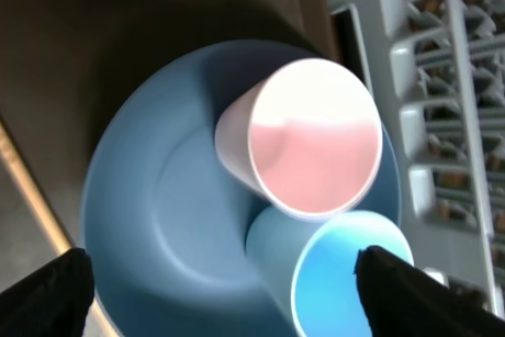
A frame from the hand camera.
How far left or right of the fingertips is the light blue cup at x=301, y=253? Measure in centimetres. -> 3.8cm to the right
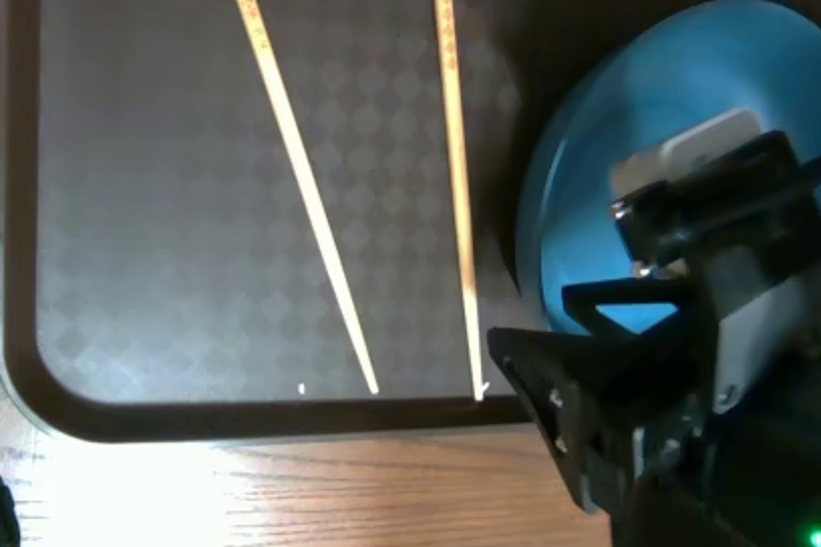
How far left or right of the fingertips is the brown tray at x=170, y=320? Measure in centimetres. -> 6.3cm to the left
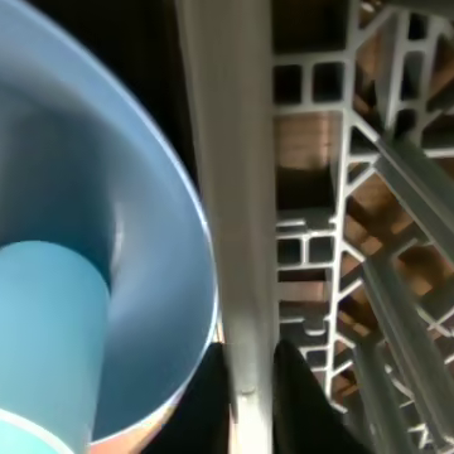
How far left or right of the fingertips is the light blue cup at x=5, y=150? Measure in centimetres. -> 8.9cm to the left
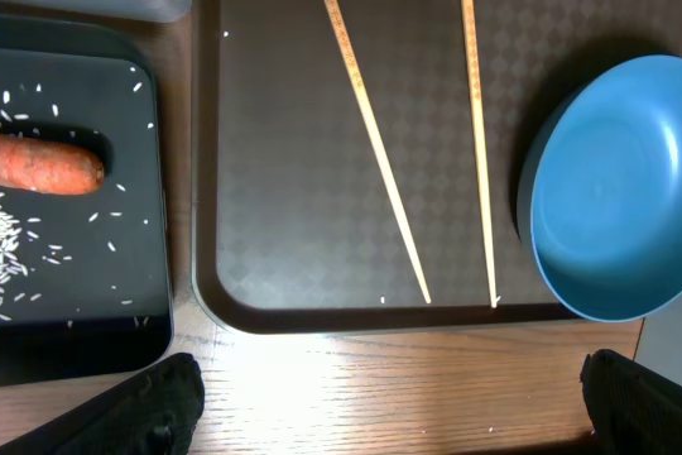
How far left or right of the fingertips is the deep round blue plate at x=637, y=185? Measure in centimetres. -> 21.8cm to the right
